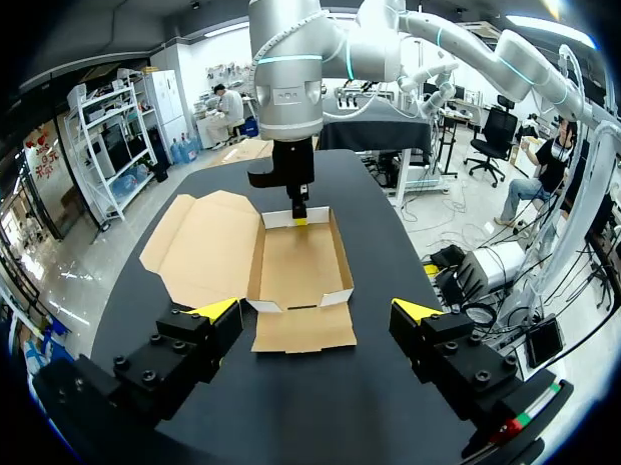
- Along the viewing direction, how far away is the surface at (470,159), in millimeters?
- 2285mm
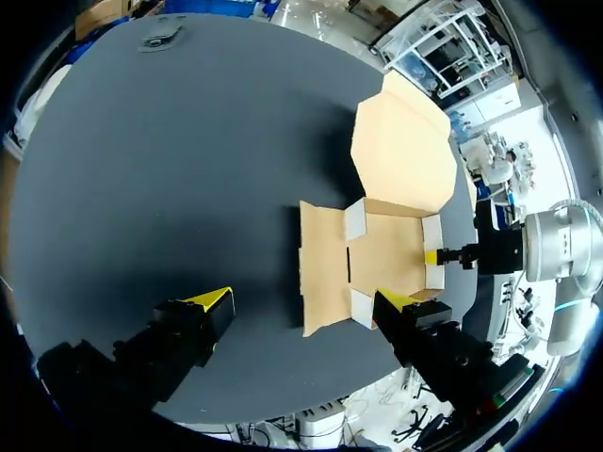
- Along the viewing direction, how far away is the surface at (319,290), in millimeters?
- 205mm
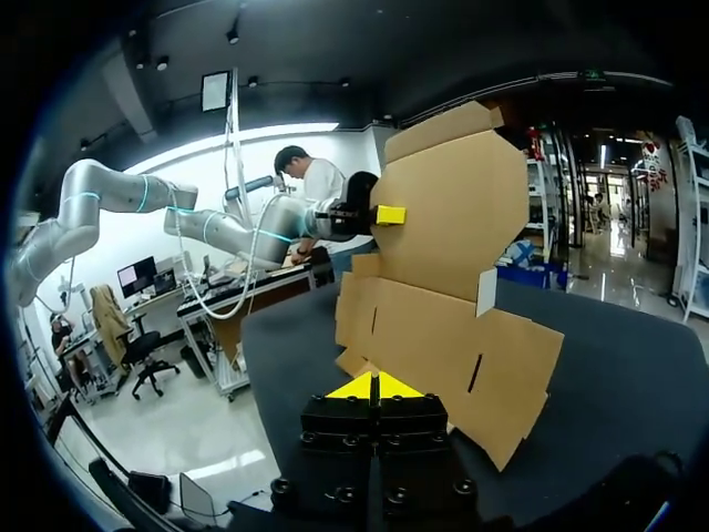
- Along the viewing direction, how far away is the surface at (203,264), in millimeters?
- 2441mm
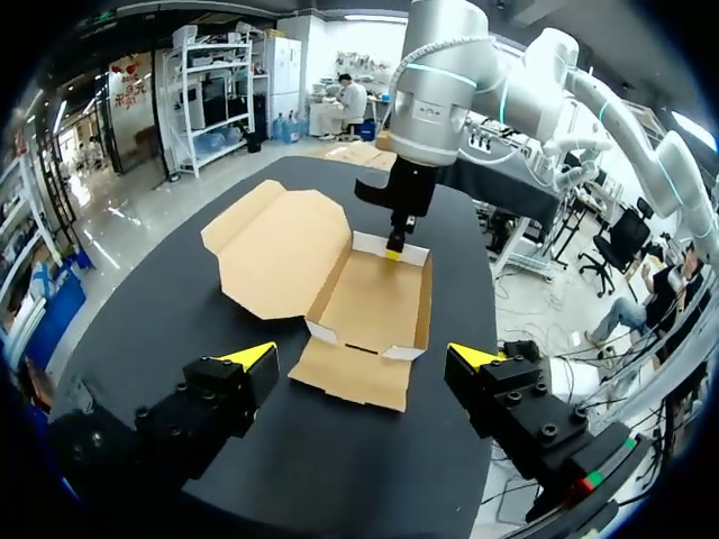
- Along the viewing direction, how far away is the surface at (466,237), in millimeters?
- 513mm
